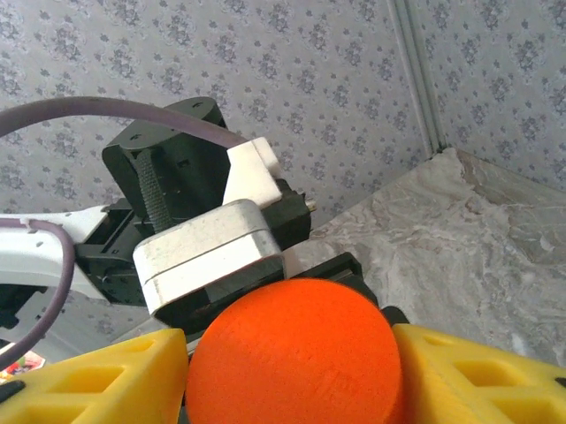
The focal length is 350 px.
<question>How far does the camera sit from the single orange cap @ x=296, y=353? Report lengths in millimeters. Format: JSON</question>
<answer>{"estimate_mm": 75}</answer>
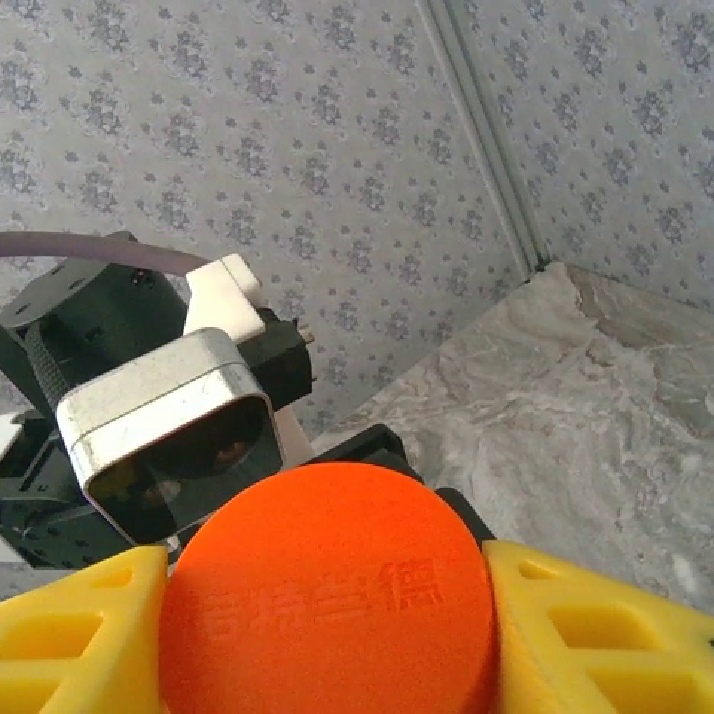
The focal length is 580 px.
<question>How far does the camera sit from the orange cap @ x=330, y=597? Report lengths in millimeters. Format: JSON</question>
<answer>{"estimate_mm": 77}</answer>
